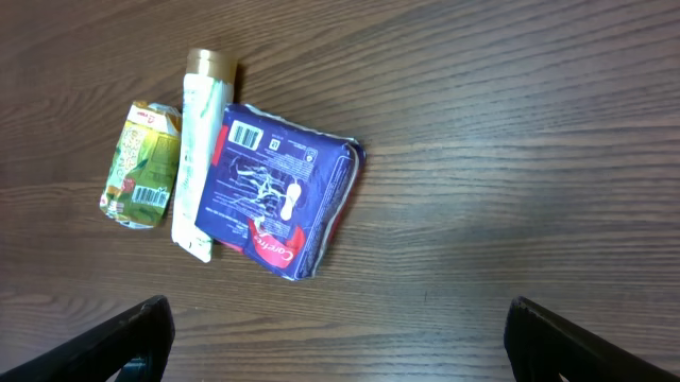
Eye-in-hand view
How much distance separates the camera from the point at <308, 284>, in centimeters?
34.0 centimeters.

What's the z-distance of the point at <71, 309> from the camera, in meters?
0.479 meters.

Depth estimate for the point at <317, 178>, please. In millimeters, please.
279 millimeters.

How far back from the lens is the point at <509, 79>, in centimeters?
27.4 centimeters.

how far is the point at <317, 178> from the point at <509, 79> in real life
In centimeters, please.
17.4 centimeters.

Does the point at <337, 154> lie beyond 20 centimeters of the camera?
Yes.

